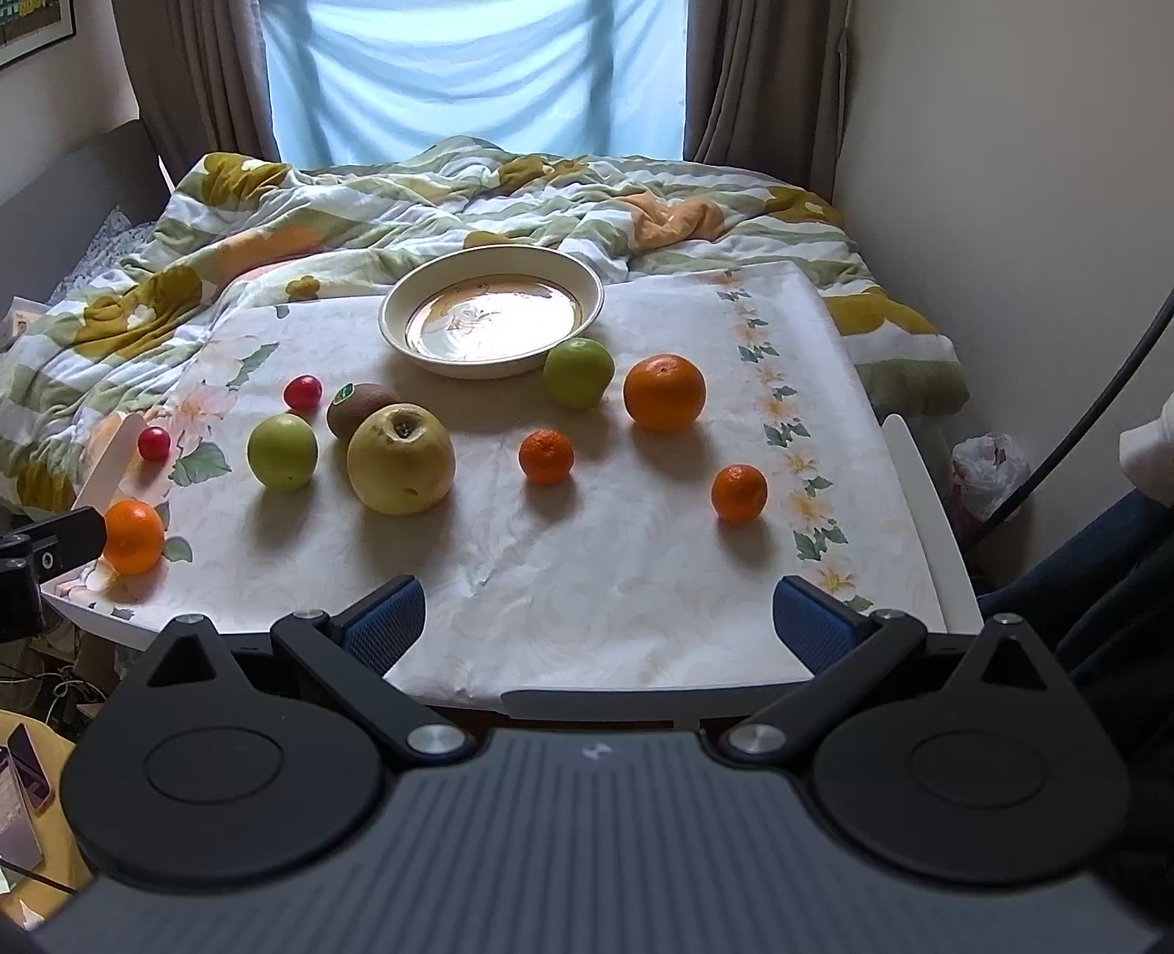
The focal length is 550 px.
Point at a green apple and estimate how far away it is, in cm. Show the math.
Location: (401, 461)
Opposite edges: (384, 407), (416, 511)
Apparent size = √((416 - 384)² + (511 - 407)²) = 109 px
Actual size ≈ 6.7 cm
Depth = focal length · actual size / apparent size = 550 · 6.7 / 109 = 33.8 cm
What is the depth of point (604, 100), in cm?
139.7
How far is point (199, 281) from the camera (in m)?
0.87
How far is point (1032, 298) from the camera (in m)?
0.64
